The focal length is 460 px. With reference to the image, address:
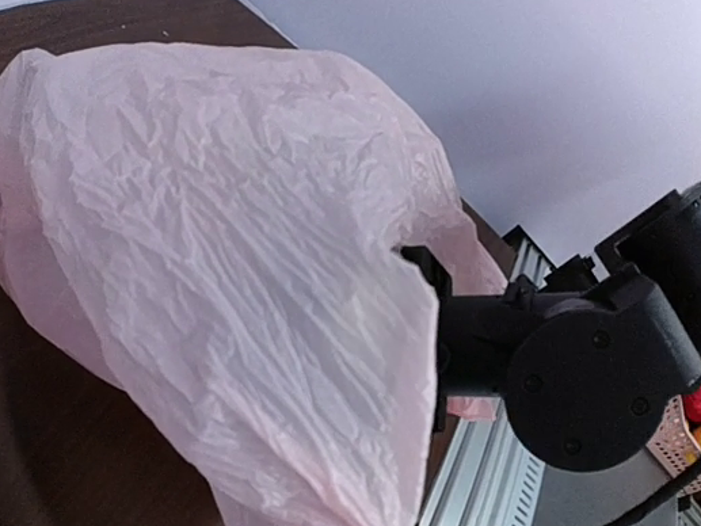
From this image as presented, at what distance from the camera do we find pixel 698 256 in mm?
162

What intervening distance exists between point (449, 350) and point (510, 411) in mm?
75

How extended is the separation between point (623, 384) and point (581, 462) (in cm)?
3.1

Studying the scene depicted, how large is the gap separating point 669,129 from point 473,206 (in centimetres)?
34.5

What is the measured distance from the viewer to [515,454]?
0.43m

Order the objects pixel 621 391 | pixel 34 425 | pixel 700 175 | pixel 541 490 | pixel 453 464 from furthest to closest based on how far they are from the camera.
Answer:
pixel 700 175, pixel 541 490, pixel 453 464, pixel 34 425, pixel 621 391

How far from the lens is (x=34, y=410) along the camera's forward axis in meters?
0.23

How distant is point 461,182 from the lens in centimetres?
73.3

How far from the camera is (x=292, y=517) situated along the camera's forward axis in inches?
2.98

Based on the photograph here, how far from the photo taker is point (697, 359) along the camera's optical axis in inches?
4.62

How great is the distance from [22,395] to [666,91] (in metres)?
0.79

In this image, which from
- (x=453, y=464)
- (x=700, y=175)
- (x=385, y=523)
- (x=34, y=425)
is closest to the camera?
(x=385, y=523)

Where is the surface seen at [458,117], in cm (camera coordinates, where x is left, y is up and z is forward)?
(-16.8, 23.3, 68.5)

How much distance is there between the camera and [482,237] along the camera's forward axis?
649mm

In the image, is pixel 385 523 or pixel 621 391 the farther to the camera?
pixel 621 391

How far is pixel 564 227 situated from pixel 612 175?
0.390 ft

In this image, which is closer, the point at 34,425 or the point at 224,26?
the point at 34,425

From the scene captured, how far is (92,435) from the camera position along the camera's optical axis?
242 mm

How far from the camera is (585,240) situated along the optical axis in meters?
0.68

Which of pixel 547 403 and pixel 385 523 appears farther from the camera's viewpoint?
pixel 547 403

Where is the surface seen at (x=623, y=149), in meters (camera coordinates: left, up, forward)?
(-0.403, 0.178, 0.586)

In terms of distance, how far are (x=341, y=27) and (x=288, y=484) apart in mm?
756

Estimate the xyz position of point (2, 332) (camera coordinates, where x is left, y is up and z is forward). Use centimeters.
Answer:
(23.2, -4.0, 24.1)
